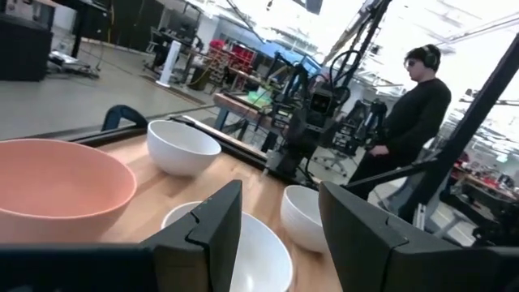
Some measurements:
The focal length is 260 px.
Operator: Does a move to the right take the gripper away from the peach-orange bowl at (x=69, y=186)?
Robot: yes
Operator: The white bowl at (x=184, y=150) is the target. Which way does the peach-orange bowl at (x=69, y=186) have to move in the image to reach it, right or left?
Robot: right
